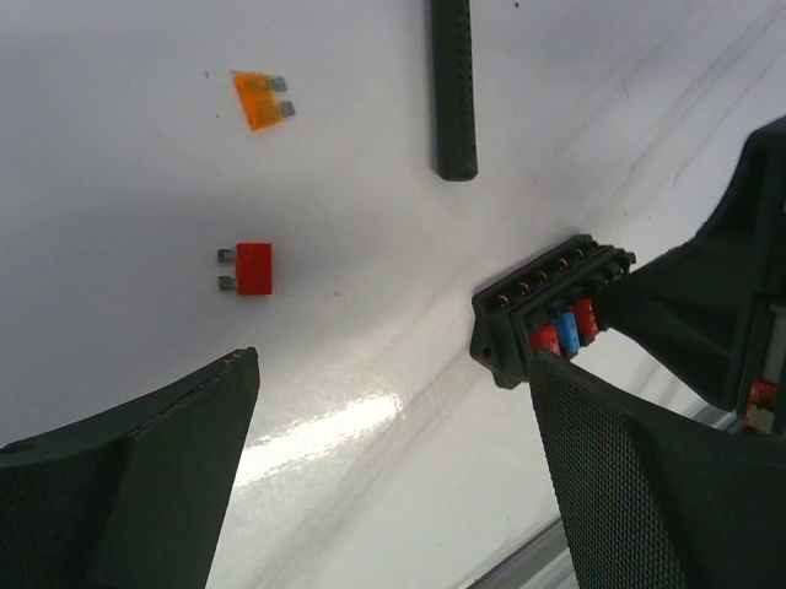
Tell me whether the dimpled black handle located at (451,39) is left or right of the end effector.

right

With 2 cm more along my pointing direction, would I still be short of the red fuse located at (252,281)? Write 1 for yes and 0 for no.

1

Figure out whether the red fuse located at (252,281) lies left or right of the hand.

left

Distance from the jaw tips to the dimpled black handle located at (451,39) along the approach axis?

14 cm

